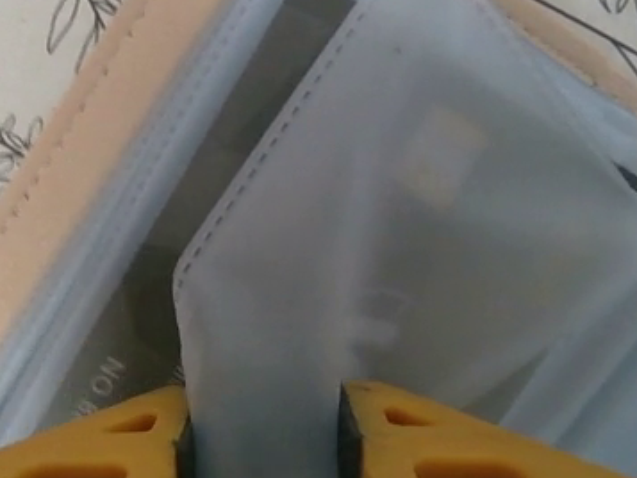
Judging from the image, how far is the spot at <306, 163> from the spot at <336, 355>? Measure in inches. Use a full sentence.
The 3D distance between the spot at <306, 163> and the spot at <336, 355> comes to 1.0 in.
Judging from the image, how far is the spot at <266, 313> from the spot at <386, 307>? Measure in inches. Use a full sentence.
The 3D distance between the spot at <266, 313> and the spot at <386, 307> comes to 0.7 in.
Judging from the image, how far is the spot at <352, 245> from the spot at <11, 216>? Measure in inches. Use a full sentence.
The 3D distance between the spot at <352, 245> and the spot at <11, 216> comes to 2.0 in.
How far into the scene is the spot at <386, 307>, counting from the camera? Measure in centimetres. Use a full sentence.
From where the picture was taken, the spot at <386, 307> is about 10.0 cm away.
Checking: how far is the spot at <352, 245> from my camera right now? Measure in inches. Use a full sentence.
The camera sees the spot at <352, 245> at a depth of 3.8 in.
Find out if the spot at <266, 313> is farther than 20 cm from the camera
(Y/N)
N.
